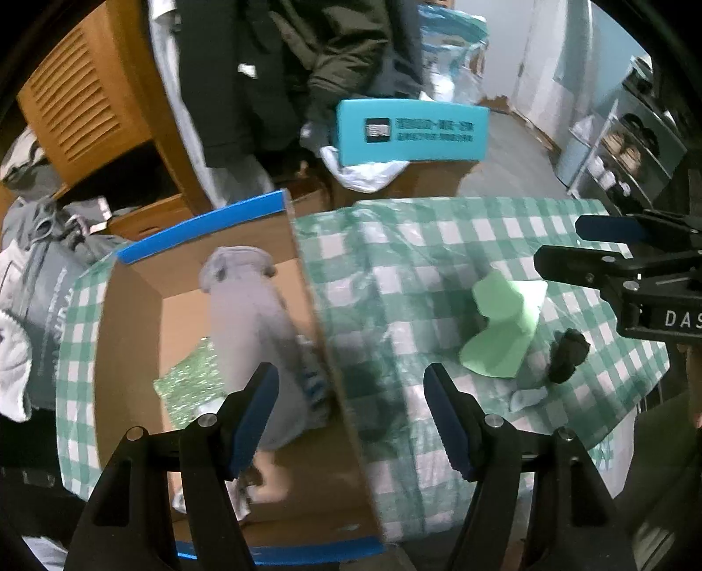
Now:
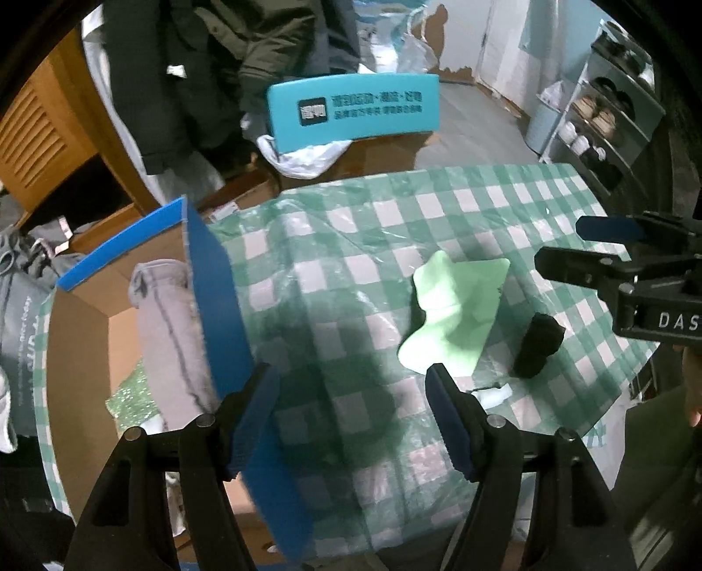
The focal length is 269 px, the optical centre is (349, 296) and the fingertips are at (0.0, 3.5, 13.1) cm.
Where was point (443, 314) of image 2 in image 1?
[496, 323]
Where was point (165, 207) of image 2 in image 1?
[263, 198]
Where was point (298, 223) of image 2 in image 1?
[374, 232]
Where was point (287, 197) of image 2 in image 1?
[363, 207]
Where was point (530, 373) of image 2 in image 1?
[560, 379]
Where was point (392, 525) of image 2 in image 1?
[445, 508]
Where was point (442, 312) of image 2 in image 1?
[495, 322]
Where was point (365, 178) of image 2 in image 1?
[430, 199]
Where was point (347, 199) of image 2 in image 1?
[416, 215]
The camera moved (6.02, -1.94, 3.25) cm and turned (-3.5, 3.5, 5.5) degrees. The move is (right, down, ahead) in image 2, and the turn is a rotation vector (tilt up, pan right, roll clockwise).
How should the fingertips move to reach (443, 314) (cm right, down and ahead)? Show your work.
In image 1: (496, 323)
Lens distortion: too large to triangulate
Estimated depth ≈ 22.7 cm
Right of the camera ≈ 8.3 cm
Down from the camera ≈ 1.6 cm
Offset = (right, down, depth) − fingertips = (8.3, 1.6, 22.7) − (0.0, 3.5, 13.1) = (8.3, -1.9, 9.6) cm
If I closed now, would that point be between the fingertips? no
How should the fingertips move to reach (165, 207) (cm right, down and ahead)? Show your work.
In image 1: (263, 198)
Lens distortion: too large to triangulate
Estimated depth ≈ 19.4 cm
Right of the camera ≈ -16.8 cm
Down from the camera ≈ -8.1 cm
Offset = (right, down, depth) − fingertips = (-16.8, -8.1, 19.4) − (0.0, 3.5, 13.1) = (-16.8, -11.6, 6.3) cm
If I closed now, would that point be between the fingertips? no
